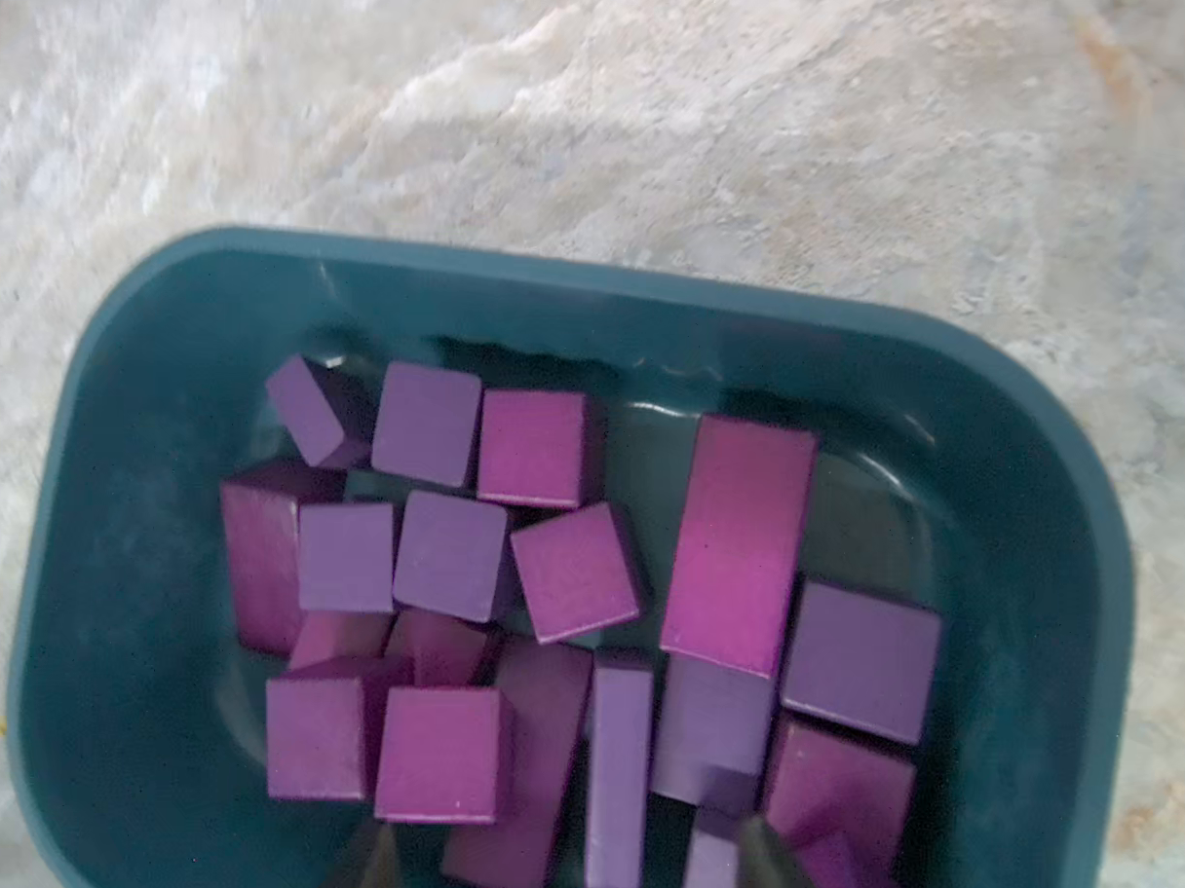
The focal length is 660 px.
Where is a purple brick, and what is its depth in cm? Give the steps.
Pixel: (749, 484)
Edges: (678, 535), (796, 556)
Apparent size = √((796 − 678)² + (556 − 535)²) = 120 px
Actual size ≈ 2.6 cm
Depth = focal length × actual size / apparent size = 660 × 2.6 / 120 = 14.3 cm
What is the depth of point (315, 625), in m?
0.173
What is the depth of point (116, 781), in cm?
17.9
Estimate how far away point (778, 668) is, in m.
0.145
